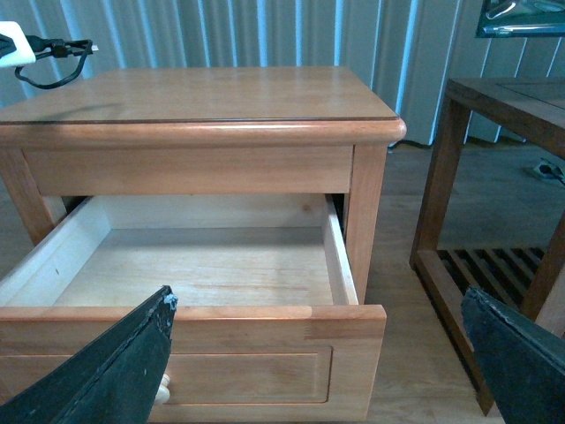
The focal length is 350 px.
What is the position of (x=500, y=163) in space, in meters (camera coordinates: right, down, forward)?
(0.929, -0.224, 1.487)

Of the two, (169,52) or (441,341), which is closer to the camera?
(441,341)

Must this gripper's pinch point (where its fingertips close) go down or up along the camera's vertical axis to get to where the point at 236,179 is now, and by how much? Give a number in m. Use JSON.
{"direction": "up", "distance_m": 0.065}

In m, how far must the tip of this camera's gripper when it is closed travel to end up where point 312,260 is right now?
0.39

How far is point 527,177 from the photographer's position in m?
1.37

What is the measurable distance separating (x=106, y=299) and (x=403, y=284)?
0.68 metres

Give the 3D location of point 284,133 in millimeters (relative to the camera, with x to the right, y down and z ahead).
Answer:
(1, -86, 368)

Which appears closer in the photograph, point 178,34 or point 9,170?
point 9,170

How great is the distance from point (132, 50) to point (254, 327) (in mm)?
1449

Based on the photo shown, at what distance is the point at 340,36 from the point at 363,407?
56.07 inches

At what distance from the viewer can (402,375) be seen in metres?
0.66

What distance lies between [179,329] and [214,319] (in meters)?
0.03

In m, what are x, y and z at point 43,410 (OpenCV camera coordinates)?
(-0.038, 0.031, 0.056)

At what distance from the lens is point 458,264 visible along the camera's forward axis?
83.8cm

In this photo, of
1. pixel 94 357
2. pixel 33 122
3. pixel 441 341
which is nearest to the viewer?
pixel 94 357

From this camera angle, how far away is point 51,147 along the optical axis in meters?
0.39

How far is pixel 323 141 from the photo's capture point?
374mm

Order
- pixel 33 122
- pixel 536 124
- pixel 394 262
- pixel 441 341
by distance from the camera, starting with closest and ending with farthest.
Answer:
pixel 33 122, pixel 536 124, pixel 441 341, pixel 394 262

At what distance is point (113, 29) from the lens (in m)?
1.33

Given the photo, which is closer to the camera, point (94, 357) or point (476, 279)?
point (94, 357)

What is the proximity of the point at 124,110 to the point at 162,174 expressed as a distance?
0.289 feet

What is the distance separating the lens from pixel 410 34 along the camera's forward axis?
143.1 cm

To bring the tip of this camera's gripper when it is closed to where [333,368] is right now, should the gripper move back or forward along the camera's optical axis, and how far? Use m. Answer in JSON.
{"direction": "forward", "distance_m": 0.189}

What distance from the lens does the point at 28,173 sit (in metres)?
0.40

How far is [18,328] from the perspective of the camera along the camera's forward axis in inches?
10.51

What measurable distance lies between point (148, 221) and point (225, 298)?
203mm

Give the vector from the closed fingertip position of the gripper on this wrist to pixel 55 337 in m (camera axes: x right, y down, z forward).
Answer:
(-0.187, 0.073, 0.172)
